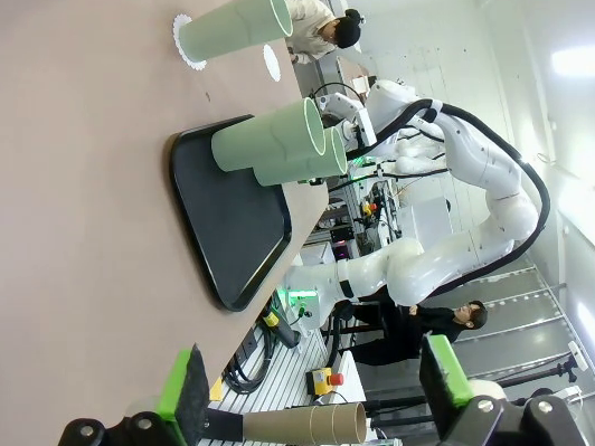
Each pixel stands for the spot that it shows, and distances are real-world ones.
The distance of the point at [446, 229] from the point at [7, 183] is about 2.54 m.
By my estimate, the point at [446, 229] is 2.51 m from the camera.
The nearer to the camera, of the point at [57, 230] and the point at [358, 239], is the point at [57, 230].
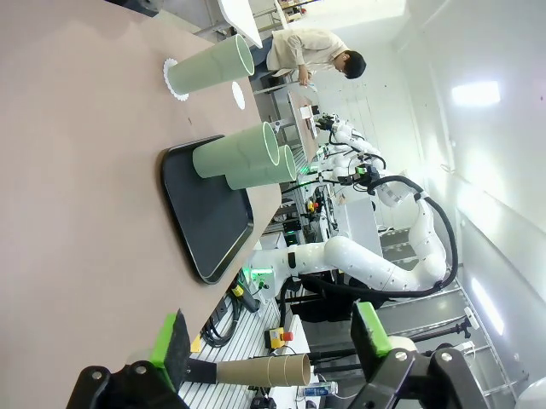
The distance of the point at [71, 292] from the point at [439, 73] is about 4.28 m.
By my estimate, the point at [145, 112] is 0.48 m from the camera.
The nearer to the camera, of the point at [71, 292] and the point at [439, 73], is the point at [71, 292].
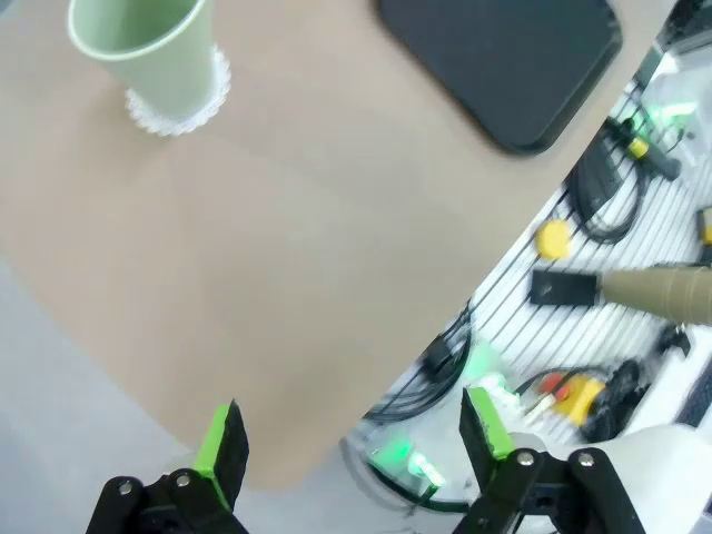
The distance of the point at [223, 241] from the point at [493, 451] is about 0.30 m.
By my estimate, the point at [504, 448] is 0.10 m from the camera.
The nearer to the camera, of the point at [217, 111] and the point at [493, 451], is the point at [493, 451].
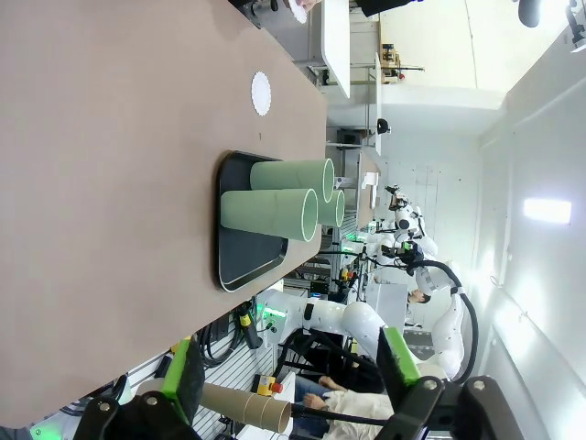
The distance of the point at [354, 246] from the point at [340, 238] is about 0.26 m.
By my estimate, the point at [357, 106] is 3.96 m from the camera.
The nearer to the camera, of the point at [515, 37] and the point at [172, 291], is the point at [172, 291].
